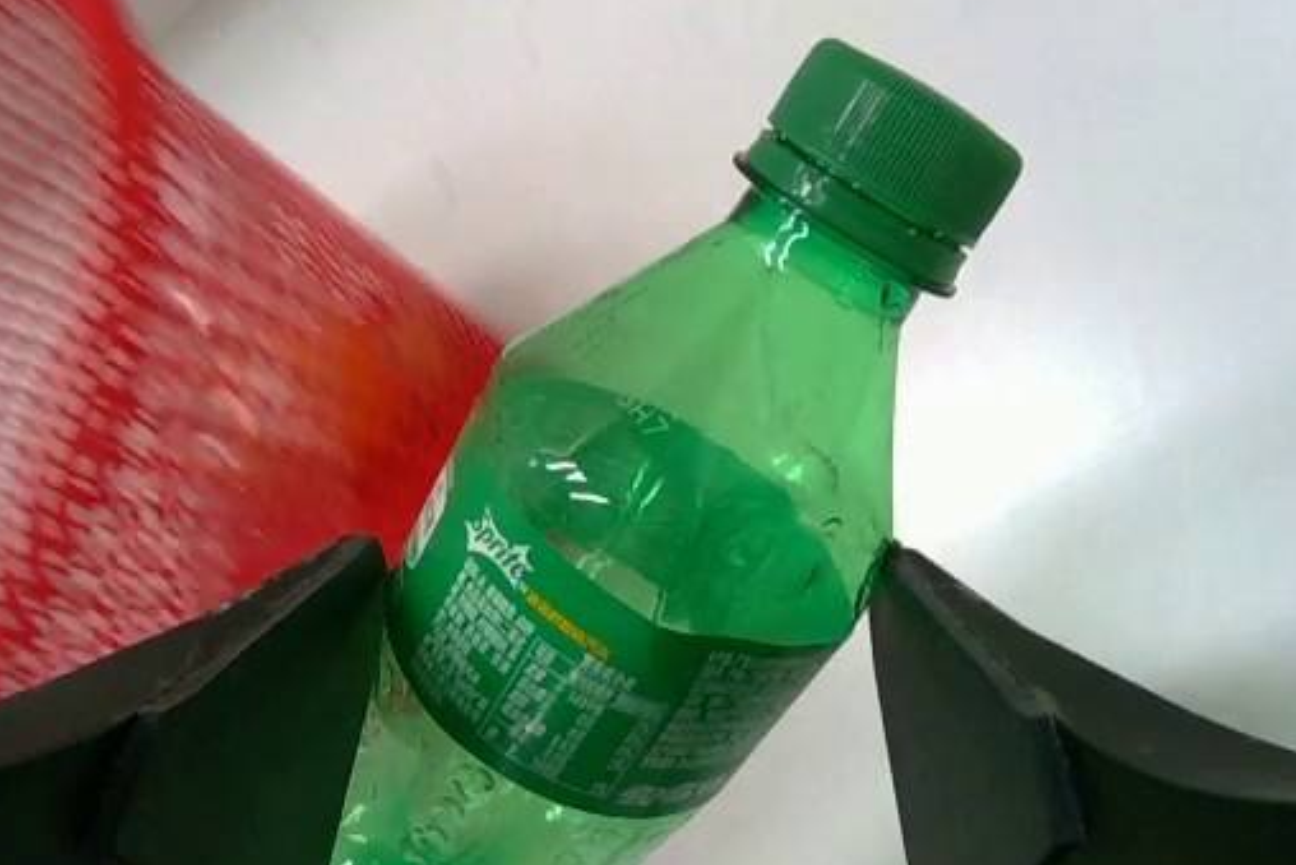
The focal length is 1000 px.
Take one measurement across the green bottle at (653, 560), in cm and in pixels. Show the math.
True size ≈ 5.7 cm
Edge pixels: (452, 457), (833, 653)
Size in pixels = sqrt((833 - 452)^2 + (653 - 457)^2) = 428 px
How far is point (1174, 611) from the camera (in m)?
0.28
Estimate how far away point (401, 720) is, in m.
0.14
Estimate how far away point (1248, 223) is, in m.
0.29
